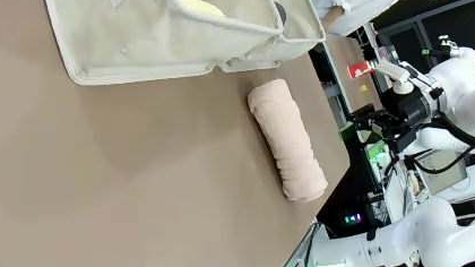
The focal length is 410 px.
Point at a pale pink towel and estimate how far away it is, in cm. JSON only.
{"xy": [271, 105], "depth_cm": 66.3}
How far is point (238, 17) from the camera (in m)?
0.566
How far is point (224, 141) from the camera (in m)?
0.589
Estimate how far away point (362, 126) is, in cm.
81.1
